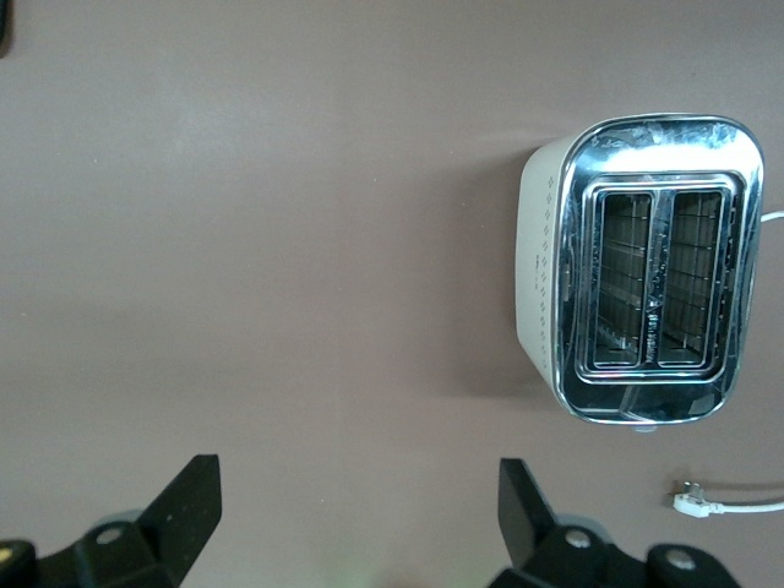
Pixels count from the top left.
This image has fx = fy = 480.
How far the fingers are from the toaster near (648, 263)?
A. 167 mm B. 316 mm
B. 316 mm
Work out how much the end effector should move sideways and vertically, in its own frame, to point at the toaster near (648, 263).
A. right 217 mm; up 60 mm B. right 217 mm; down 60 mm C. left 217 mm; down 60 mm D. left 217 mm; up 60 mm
A. right 217 mm; up 60 mm
